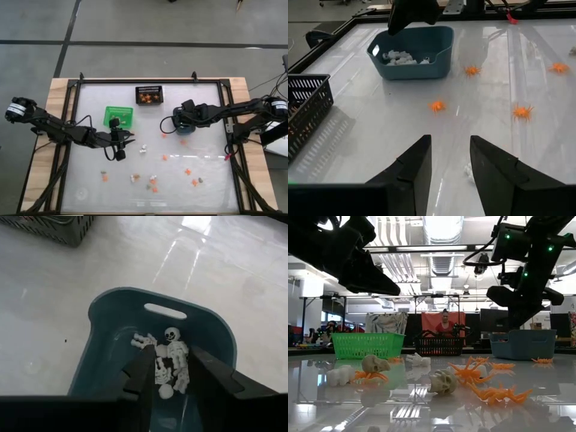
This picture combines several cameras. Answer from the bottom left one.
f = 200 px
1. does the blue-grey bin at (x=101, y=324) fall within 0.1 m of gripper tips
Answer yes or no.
yes
